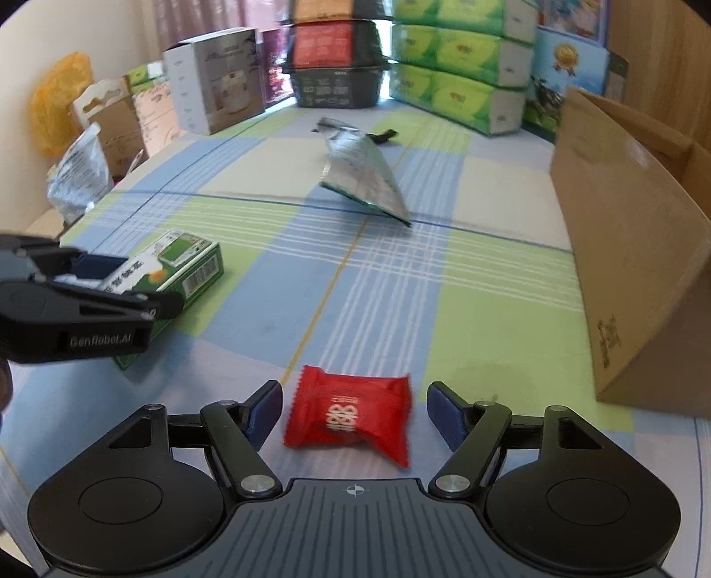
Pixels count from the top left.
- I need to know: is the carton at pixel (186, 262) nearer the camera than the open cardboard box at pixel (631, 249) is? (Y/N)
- N
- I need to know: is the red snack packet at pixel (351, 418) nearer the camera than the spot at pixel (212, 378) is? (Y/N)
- Y
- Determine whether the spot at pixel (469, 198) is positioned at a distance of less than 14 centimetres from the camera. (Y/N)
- N
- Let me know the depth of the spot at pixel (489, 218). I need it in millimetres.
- Estimated at 294 millimetres.
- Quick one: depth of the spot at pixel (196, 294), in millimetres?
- 226 millimetres, roughly.
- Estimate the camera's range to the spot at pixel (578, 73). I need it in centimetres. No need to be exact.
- It's about 33 centimetres away.
